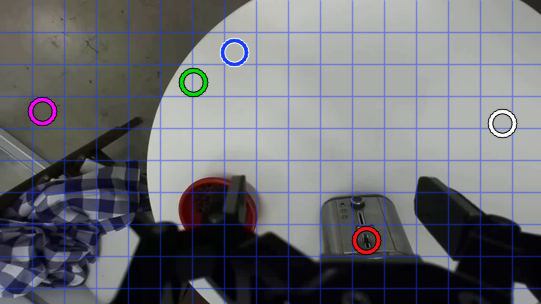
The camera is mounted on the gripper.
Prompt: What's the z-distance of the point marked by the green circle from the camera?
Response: about 24.4 inches

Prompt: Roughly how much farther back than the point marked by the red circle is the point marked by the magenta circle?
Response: about 45.0 inches

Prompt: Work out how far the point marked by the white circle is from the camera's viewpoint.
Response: about 22.2 inches

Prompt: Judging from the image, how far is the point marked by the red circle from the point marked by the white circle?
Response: about 13.0 inches

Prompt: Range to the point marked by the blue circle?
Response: about 23.1 inches

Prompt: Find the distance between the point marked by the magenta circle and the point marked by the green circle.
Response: about 59.0 inches

